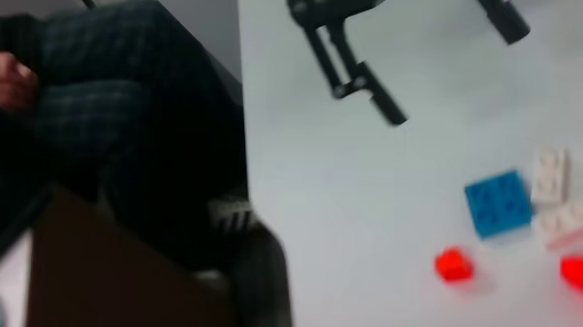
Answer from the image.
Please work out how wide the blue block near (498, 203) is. Approximately 1.3 inches
